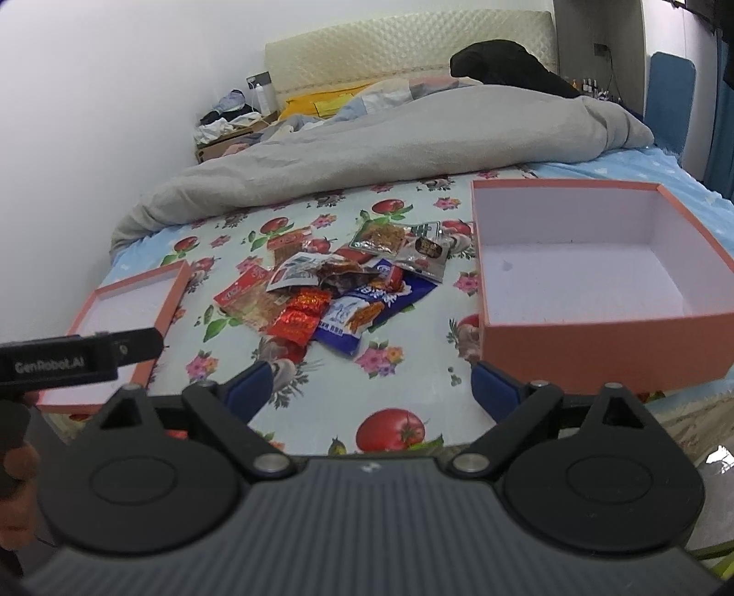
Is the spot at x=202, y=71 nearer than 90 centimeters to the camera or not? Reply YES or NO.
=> NO
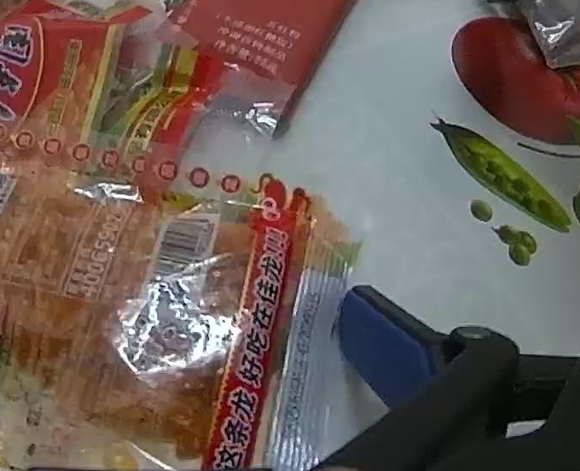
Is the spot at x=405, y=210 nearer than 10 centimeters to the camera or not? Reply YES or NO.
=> NO
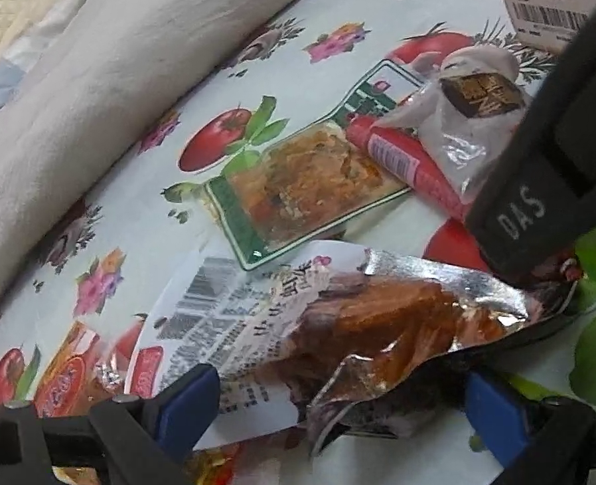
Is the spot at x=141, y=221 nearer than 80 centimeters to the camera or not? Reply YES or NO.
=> YES
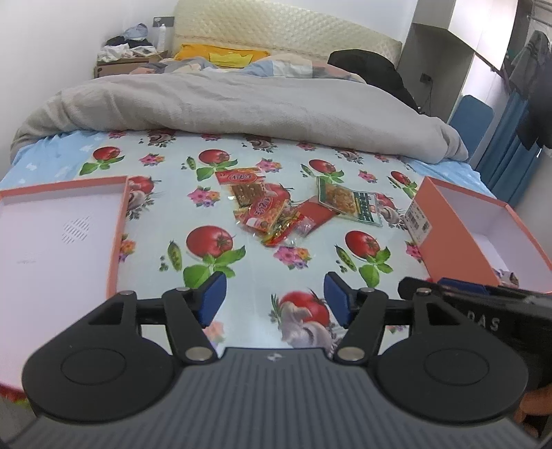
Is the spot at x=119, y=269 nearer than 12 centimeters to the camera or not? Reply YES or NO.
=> NO
